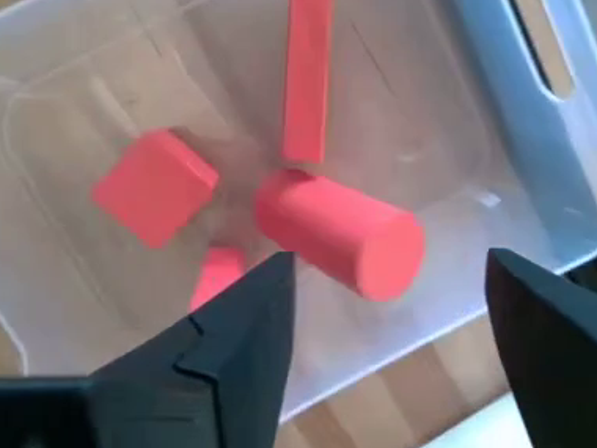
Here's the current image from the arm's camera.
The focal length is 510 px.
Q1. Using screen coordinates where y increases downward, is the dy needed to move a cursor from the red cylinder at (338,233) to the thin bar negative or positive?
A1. negative

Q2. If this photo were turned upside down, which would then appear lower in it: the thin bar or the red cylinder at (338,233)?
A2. the thin bar

